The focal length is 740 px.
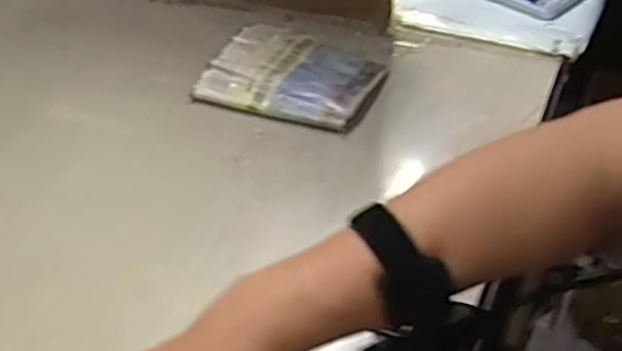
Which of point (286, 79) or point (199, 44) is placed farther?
point (199, 44)

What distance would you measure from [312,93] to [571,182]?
0.309 meters

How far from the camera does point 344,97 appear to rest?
2.022 ft

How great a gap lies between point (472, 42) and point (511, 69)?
2.14 inches

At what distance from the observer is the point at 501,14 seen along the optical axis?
29.47 inches

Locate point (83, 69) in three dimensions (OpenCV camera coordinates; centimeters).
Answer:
(-21.2, -10.0, 71.6)

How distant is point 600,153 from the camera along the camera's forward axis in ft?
1.147

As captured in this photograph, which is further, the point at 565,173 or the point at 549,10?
the point at 549,10

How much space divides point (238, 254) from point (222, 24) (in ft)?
0.977

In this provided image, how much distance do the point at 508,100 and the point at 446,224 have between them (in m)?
0.305

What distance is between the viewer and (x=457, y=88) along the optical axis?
656 millimetres

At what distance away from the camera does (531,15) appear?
73.8cm

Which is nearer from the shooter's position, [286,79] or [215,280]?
[215,280]

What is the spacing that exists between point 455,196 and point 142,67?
42.7 cm

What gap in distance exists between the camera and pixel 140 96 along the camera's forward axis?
0.673 m

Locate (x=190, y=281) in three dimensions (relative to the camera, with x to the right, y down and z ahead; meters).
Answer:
(-0.078, 0.069, 0.496)

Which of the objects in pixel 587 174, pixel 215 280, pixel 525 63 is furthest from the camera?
pixel 525 63

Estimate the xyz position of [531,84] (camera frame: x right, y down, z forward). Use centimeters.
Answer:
(19.8, -8.2, 64.8)

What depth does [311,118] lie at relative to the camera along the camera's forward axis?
608 millimetres

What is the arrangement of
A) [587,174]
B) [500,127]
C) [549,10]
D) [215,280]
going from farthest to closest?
[549,10]
[500,127]
[215,280]
[587,174]

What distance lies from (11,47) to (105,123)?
17.0 centimetres

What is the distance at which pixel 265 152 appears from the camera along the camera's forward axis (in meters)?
0.596

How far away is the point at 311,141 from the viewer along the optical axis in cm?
60.1
